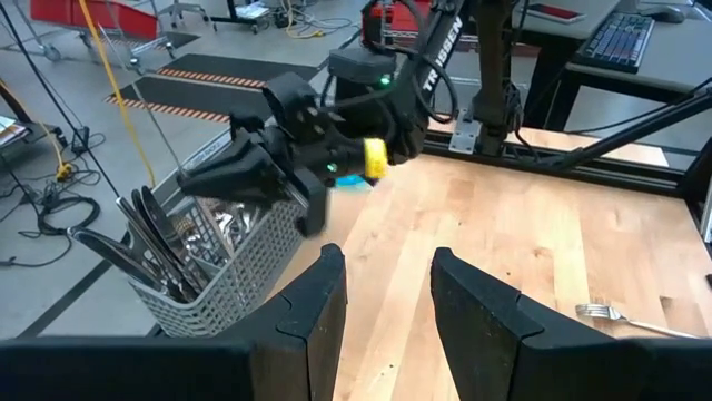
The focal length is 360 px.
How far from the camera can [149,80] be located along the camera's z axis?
3105mm

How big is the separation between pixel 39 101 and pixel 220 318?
11.232 ft

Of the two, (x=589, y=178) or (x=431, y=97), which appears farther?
(x=589, y=178)

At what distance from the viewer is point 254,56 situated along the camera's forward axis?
11.298 ft

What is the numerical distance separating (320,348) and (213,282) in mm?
368

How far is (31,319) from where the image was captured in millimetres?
1448

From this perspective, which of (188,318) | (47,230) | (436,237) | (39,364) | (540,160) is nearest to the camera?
(39,364)

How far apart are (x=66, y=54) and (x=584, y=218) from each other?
4641 mm

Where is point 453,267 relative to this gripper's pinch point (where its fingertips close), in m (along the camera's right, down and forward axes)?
(0.014, -0.003, -0.018)

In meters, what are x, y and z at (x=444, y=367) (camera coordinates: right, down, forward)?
(0.108, 0.205, 0.453)

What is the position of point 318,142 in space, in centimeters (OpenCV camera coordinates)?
(-3.9, -6.0, 34.8)

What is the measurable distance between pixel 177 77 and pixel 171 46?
2.623 feet

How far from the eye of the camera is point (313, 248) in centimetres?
60.2

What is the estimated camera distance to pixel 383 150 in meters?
0.394

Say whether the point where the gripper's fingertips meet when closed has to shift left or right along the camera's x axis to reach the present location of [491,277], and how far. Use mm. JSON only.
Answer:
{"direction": "right", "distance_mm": 21}

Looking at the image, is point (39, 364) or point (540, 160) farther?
point (540, 160)

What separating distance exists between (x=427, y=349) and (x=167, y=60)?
386.2 centimetres

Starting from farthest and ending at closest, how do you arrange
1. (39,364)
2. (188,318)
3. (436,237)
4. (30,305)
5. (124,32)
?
(124,32)
(30,305)
(436,237)
(188,318)
(39,364)

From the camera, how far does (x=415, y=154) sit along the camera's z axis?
0.427m

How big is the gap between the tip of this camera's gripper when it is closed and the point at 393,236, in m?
0.513

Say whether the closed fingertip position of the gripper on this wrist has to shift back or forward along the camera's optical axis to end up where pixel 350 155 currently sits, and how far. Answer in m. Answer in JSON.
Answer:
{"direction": "forward", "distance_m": 0.264}

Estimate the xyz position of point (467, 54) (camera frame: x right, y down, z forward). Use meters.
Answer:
(0.892, -1.230, 2.942)

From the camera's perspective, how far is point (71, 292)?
60.66 inches

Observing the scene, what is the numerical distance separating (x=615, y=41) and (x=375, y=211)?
90.2 centimetres

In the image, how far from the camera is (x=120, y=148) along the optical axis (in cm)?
235.4

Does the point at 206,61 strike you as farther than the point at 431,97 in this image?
Yes

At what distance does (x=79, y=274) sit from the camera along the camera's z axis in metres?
1.612
